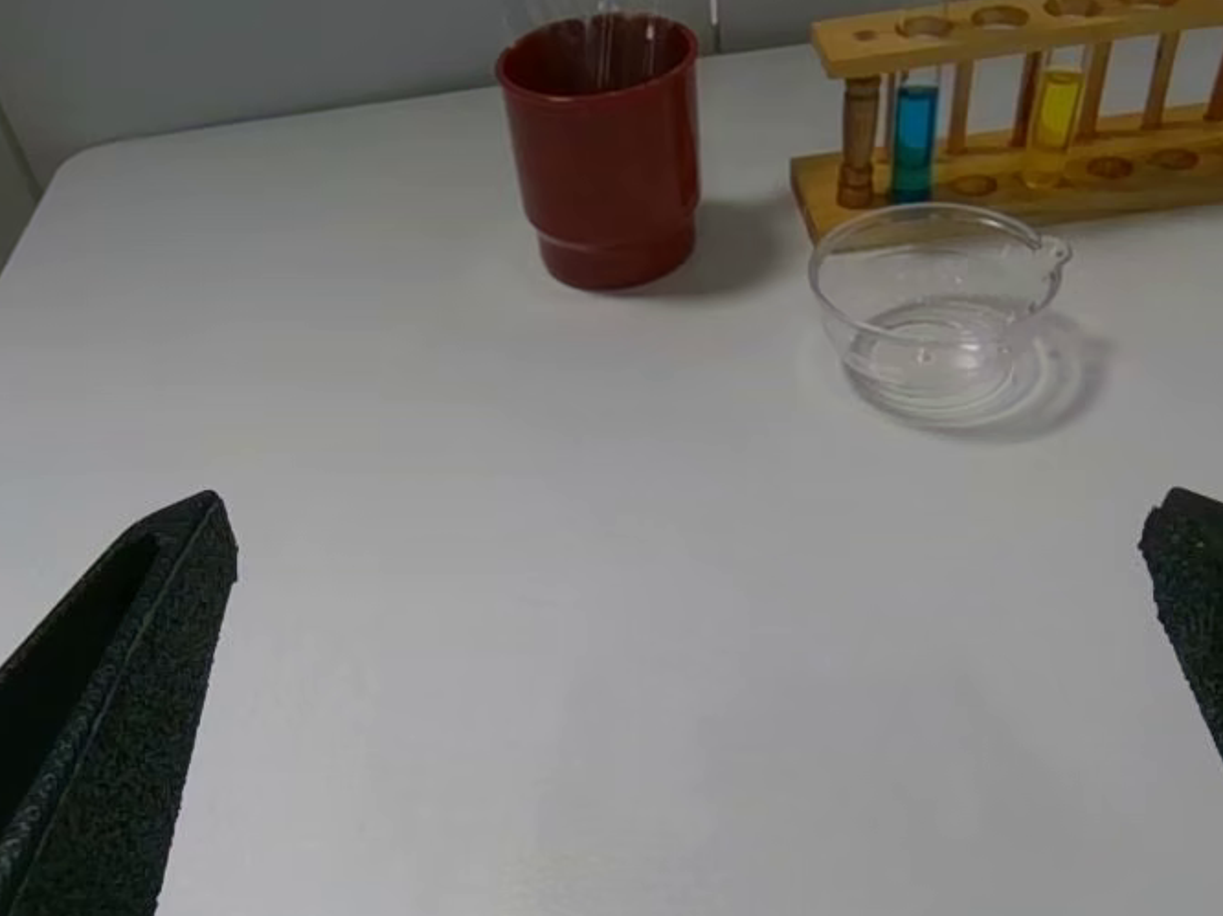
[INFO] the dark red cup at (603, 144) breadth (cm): 7.4
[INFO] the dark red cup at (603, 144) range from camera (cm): 45.8
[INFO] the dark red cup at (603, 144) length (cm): 11.1
